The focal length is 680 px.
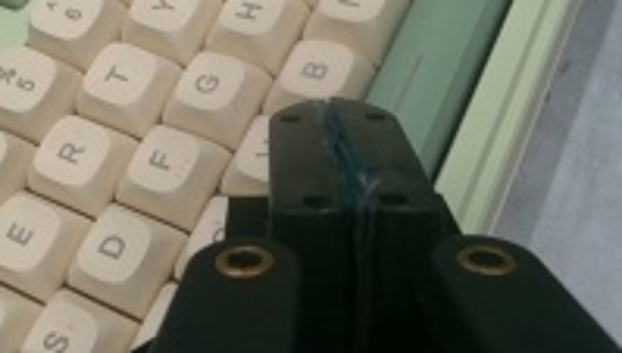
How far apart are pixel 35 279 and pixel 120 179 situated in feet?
0.082

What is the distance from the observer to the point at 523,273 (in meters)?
0.075

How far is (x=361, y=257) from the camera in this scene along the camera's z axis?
8.4 cm

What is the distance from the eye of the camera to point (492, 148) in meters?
0.131

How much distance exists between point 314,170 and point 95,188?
0.056 metres

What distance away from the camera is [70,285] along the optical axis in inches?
4.93

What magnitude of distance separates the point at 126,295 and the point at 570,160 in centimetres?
9.6

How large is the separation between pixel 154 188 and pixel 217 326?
0.064 metres

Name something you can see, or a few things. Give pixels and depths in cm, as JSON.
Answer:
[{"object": "green space bar", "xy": [448, 17], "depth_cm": 13.5}]

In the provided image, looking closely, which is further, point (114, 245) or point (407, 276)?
point (114, 245)

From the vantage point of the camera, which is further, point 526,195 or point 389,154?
point 526,195

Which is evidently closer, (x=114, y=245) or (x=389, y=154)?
(x=389, y=154)

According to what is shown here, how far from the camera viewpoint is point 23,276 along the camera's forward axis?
0.403ft

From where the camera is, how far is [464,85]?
0.134 metres

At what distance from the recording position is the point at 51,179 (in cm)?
13.0

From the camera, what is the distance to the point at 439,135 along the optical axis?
5.05 inches

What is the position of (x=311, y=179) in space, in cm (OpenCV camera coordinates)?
(0.0, 0.0, 9.2)

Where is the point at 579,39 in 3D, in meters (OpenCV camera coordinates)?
(0.063, -0.032, 0.161)
